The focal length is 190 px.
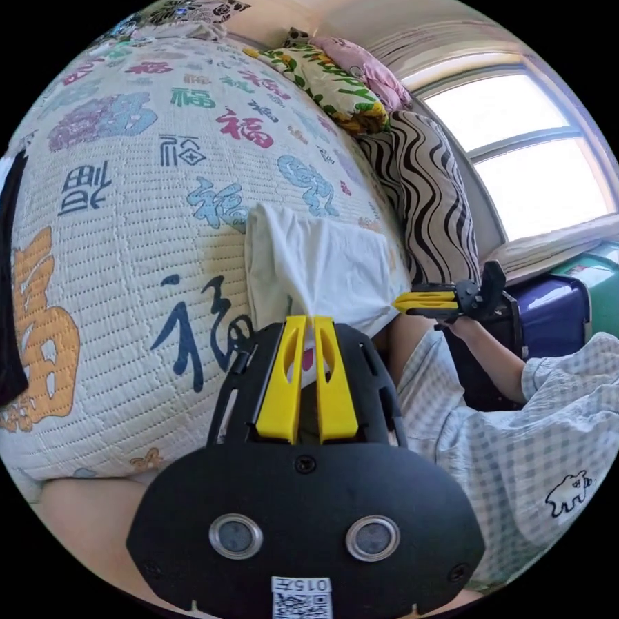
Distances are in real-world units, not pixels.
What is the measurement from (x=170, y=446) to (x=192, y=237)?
0.633ft

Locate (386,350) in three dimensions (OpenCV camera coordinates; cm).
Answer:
(21.1, 11.3, 50.1)

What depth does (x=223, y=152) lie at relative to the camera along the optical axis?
200 mm

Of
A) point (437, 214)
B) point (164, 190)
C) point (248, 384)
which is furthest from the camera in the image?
point (437, 214)

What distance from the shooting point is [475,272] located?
56.4 centimetres

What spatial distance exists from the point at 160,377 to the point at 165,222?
14.0 cm

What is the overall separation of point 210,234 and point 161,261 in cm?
6.0

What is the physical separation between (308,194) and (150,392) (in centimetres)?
35.7

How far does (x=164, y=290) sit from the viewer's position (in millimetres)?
137

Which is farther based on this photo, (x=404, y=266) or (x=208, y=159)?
(x=404, y=266)

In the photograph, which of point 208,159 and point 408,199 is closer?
point 208,159

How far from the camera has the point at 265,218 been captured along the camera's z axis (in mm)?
191

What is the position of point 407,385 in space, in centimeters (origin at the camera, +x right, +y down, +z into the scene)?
(19.8, 15.2, 34.4)

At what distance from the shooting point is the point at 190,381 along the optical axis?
13.5cm

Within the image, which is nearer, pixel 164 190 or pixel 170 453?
pixel 170 453

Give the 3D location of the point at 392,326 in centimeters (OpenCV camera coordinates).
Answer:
(22.6, 4.6, 50.0)

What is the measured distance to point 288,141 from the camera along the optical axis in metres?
0.311

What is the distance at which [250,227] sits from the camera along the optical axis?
0.203 meters

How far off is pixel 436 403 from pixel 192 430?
377 millimetres

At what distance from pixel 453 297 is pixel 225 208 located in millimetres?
355

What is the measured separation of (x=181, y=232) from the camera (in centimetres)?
15.4

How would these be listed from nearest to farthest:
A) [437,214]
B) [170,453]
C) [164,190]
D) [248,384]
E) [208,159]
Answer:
[248,384] → [170,453] → [164,190] → [208,159] → [437,214]

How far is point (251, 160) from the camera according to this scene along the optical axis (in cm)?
23.3
